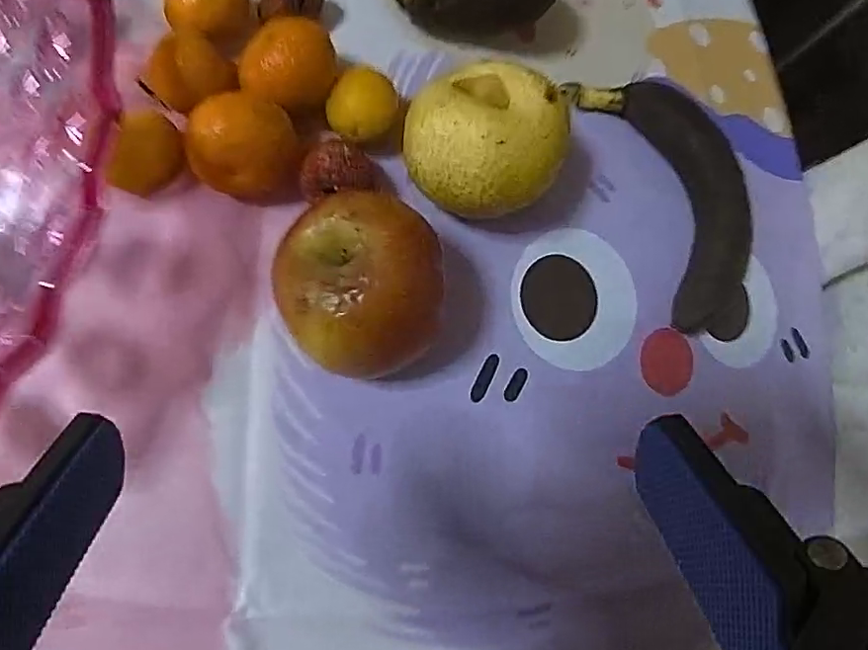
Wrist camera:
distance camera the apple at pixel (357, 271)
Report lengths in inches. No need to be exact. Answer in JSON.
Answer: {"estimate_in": 8}
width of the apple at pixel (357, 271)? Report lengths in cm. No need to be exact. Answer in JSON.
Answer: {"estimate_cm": 6}
